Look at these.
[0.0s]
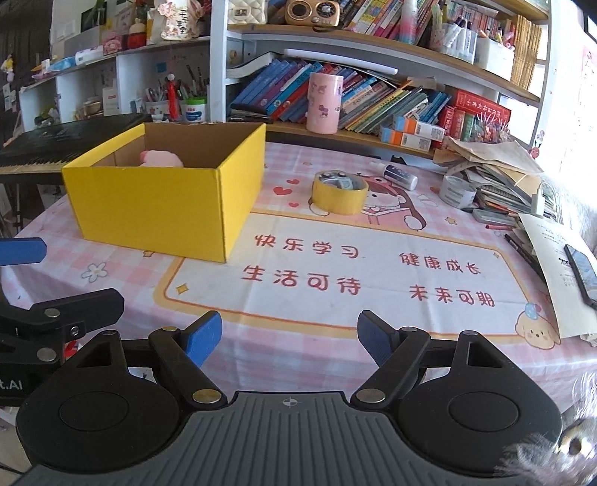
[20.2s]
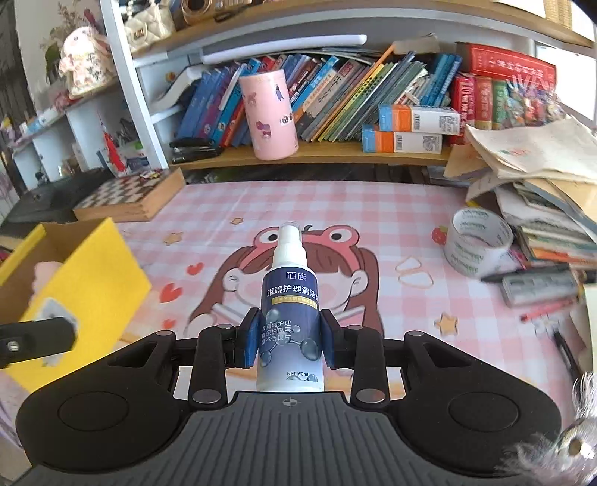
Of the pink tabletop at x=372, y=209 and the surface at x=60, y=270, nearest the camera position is the surface at x=60, y=270.
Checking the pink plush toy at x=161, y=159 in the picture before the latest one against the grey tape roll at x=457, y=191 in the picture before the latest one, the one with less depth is the pink plush toy.
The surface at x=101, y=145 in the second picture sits 77.4cm from the camera.
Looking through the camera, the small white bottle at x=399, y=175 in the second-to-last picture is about 53.5cm away.
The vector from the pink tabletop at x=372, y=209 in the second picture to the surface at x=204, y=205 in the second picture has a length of 29.3cm.
